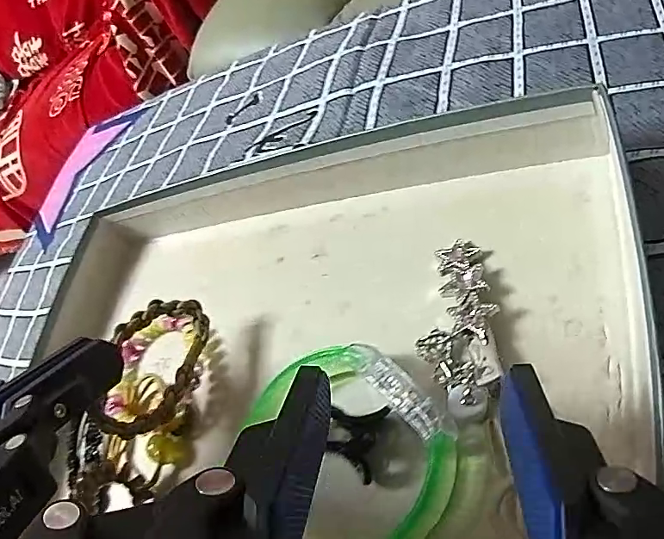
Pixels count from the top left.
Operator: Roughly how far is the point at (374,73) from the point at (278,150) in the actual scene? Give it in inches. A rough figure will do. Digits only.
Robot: 3
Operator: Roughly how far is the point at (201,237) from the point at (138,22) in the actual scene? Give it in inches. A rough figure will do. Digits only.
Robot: 28
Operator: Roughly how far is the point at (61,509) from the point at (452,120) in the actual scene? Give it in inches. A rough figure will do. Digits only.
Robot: 7
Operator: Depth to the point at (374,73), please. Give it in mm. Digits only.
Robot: 290
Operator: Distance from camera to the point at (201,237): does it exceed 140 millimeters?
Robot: yes
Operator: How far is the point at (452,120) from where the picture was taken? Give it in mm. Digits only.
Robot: 194
